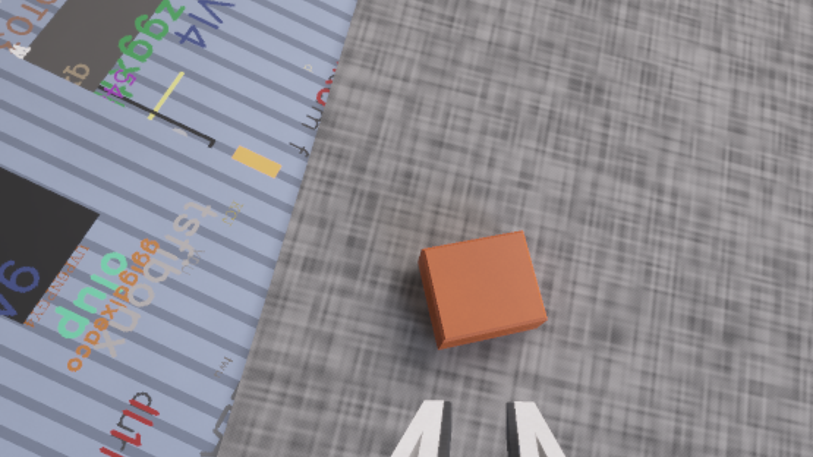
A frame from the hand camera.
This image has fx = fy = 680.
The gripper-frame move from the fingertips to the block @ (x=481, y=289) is 0 centimeters right, 0 centimeters up and 9 centimeters forward.
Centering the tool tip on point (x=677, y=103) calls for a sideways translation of 9 centimeters right.
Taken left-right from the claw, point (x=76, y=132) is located 15 centimeters left.
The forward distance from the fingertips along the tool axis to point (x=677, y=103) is 17 centimeters.
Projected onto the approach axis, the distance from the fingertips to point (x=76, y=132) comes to 12 centimeters.
